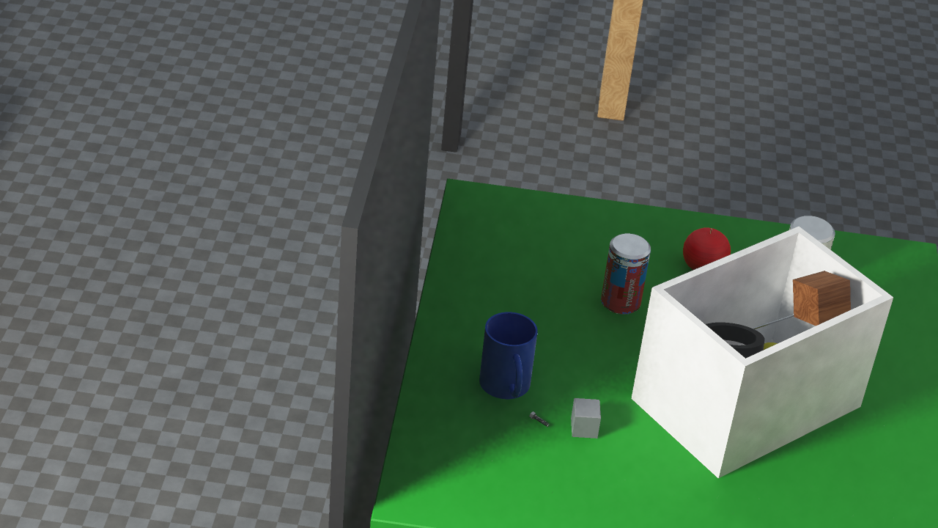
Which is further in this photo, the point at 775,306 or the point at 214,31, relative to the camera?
the point at 214,31

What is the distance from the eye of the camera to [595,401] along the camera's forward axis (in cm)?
257.8

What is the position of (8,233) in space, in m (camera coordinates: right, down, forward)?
(-1.064, -0.070, 3.985)

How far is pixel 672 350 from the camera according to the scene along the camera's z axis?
2.53m

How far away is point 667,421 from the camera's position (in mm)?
2595

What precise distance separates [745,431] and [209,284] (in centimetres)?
172.0

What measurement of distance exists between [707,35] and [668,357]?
8.450 ft

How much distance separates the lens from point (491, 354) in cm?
259.0

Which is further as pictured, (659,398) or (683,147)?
(683,147)

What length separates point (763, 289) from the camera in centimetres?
268.6

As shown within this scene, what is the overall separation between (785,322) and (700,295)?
23.1cm

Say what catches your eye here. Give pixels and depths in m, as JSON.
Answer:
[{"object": "mug", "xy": [508, 355], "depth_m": 2.576}]

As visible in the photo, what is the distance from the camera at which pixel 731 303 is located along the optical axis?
8.708ft

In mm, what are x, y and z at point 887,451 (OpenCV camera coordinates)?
(633, 283, 2607)

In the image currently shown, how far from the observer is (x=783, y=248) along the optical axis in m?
2.65

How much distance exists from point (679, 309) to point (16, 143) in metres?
2.31

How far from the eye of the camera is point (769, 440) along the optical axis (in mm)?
2563
